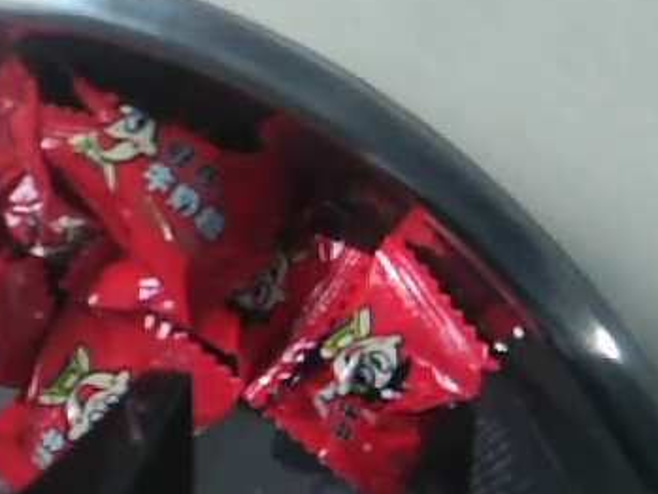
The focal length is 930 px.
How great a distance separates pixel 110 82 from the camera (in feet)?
0.440

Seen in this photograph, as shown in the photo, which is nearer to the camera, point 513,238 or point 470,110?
point 513,238

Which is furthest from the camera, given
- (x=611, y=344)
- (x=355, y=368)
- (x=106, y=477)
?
(x=355, y=368)

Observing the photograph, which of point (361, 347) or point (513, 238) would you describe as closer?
point (513, 238)

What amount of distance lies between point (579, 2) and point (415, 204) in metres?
0.057

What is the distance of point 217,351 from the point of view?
0.145 metres

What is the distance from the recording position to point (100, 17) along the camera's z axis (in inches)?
4.78

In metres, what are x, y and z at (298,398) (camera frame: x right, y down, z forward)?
(-0.005, 0.024, 0.149)

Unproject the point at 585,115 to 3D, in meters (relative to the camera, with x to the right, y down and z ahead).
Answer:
(0.043, -0.022, 0.155)

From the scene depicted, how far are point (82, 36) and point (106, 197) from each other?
2.3 centimetres

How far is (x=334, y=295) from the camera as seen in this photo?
5.70 inches

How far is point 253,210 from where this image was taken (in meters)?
0.140

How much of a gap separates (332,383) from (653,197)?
0.062 m

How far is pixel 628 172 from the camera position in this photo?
0.154 metres

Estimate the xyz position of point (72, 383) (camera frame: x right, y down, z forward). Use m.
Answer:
(-0.041, 0.022, 0.153)

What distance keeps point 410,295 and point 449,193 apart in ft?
0.084

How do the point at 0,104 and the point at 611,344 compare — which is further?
the point at 0,104

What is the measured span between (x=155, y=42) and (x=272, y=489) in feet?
0.265

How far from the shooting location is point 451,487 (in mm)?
158

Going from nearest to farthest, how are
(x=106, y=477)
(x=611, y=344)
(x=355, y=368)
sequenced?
(x=106, y=477) → (x=611, y=344) → (x=355, y=368)

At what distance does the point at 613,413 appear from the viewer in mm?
116

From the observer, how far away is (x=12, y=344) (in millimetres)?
150

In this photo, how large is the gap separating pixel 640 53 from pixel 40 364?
11.1 centimetres
